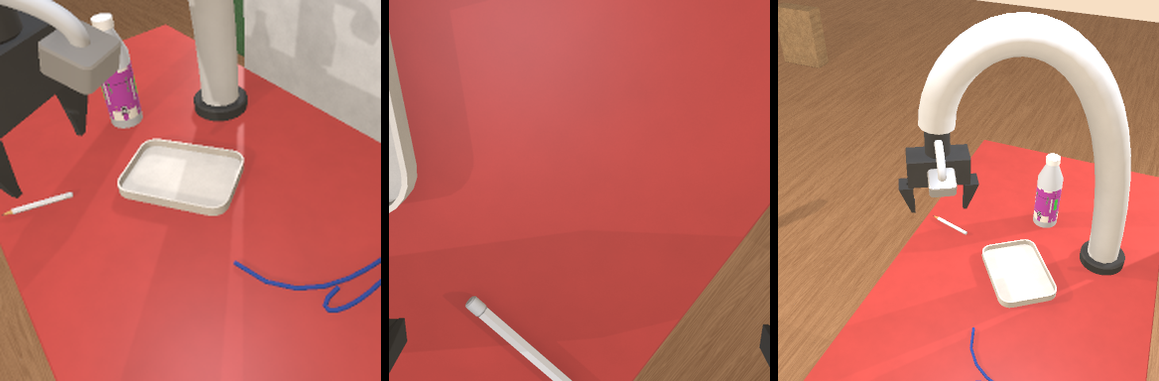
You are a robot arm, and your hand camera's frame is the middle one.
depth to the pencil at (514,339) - 28.5 cm.
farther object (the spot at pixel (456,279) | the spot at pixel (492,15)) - The spot at pixel (456,279).
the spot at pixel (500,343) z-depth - 29.4 cm.
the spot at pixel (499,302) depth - 28.5 cm.
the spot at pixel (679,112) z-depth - 24.7 cm.
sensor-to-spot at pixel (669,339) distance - 117.7 cm.
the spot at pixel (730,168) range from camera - 25.6 cm.
